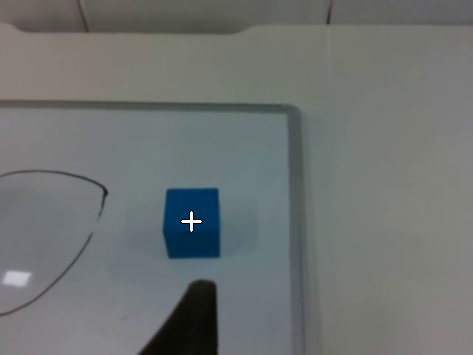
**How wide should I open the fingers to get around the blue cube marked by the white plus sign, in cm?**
Approximately 4.9 centimetres

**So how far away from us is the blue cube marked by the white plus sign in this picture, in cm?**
Approximately 39.5 centimetres

